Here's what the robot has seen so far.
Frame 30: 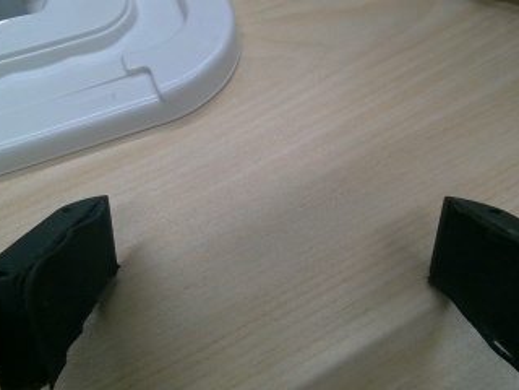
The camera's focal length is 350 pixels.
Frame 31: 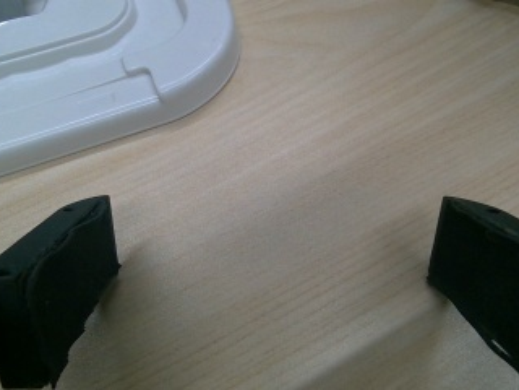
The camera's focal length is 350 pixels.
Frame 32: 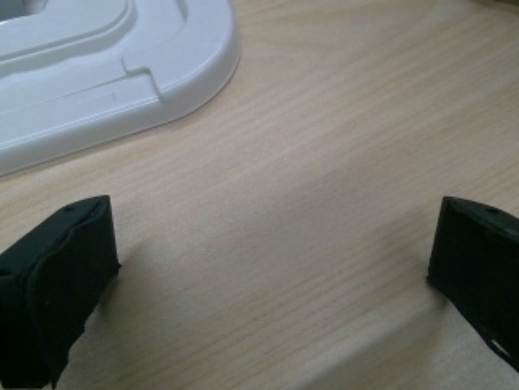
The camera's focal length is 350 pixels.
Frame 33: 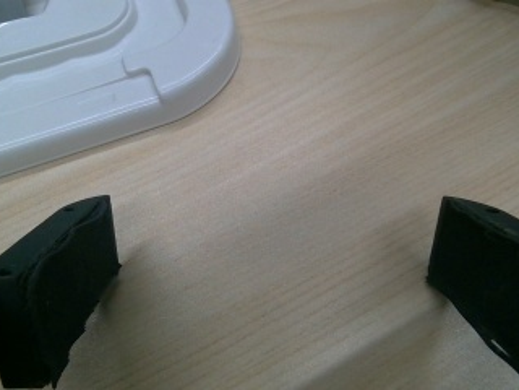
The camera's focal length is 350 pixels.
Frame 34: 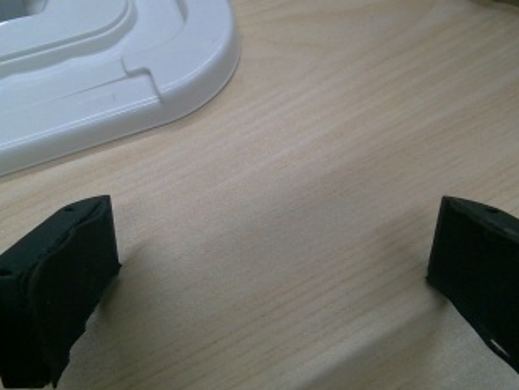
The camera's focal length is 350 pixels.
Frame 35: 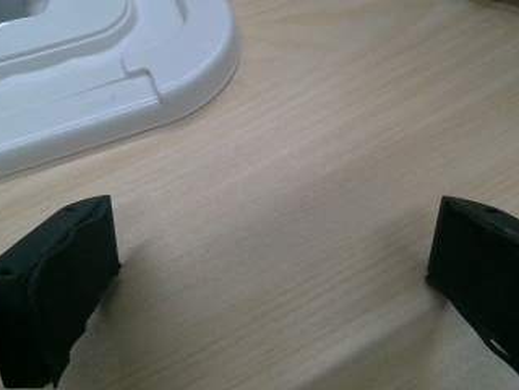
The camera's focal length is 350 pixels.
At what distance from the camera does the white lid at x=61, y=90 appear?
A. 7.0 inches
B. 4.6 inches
B. 4.6 inches
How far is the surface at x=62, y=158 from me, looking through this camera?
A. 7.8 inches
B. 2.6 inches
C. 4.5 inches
C. 4.5 inches
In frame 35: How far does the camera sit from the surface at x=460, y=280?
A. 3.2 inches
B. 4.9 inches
A. 3.2 inches
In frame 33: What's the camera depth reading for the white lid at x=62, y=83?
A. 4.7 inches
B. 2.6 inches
A. 4.7 inches
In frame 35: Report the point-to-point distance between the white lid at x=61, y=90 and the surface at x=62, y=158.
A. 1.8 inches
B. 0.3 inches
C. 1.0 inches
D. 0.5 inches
C. 1.0 inches
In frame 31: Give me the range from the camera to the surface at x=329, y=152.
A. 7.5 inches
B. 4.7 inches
B. 4.7 inches
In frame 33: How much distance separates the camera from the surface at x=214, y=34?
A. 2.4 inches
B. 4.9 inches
B. 4.9 inches
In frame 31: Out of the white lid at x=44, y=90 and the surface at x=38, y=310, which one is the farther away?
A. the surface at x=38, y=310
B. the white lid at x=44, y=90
B. the white lid at x=44, y=90
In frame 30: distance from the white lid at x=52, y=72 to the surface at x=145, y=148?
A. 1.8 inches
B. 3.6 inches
A. 1.8 inches
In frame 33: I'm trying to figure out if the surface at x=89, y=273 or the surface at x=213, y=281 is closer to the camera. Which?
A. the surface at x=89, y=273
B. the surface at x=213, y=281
A. the surface at x=89, y=273
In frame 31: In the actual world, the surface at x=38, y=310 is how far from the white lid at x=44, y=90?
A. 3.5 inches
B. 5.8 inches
A. 3.5 inches
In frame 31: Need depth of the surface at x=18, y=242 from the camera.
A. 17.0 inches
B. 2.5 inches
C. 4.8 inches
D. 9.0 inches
B. 2.5 inches
